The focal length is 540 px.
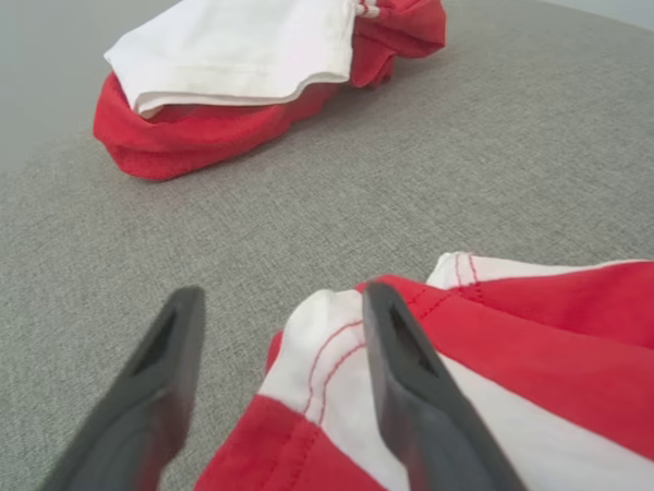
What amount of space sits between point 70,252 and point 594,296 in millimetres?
197

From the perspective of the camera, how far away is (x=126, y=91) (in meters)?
0.229

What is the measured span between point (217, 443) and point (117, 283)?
8.6 cm

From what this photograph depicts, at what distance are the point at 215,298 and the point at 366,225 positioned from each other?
0.201 ft

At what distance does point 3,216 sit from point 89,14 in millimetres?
637

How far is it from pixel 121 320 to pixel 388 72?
0.601ft

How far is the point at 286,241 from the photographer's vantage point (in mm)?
201

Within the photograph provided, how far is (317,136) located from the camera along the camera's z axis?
25.2 centimetres

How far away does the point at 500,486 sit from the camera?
0.067 meters

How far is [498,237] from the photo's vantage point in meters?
0.187

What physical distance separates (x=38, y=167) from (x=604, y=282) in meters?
0.272

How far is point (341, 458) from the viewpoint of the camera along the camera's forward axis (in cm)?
10.6

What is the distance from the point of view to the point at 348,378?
0.110 m

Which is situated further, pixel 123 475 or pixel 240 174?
pixel 240 174

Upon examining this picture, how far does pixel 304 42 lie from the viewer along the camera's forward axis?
0.766 ft

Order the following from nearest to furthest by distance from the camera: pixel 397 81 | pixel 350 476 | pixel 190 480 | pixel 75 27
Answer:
pixel 350 476 → pixel 190 480 → pixel 397 81 → pixel 75 27

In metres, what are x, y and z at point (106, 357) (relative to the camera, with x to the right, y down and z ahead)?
(-0.075, 0.038, 0.180)

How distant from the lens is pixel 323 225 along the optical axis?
0.671ft

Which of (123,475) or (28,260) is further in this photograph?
(28,260)

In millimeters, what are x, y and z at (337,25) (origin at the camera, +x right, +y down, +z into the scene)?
(4, -95, 232)

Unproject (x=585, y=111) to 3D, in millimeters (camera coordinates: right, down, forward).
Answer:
(114, -59, 243)

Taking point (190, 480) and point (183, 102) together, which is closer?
point (190, 480)

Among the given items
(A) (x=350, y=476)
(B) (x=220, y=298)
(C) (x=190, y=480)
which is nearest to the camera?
(A) (x=350, y=476)
